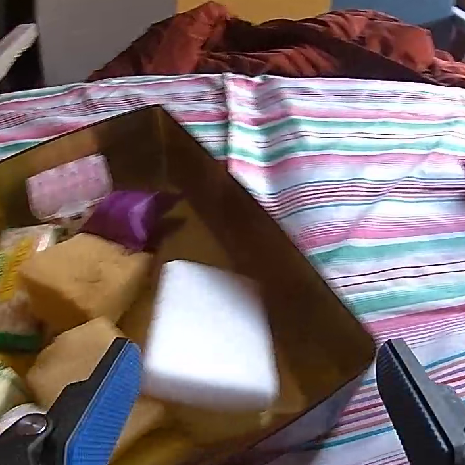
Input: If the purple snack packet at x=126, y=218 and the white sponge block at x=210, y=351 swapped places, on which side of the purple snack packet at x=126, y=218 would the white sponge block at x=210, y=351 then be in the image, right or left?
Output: left
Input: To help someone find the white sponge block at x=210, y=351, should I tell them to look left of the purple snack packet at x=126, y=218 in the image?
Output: no
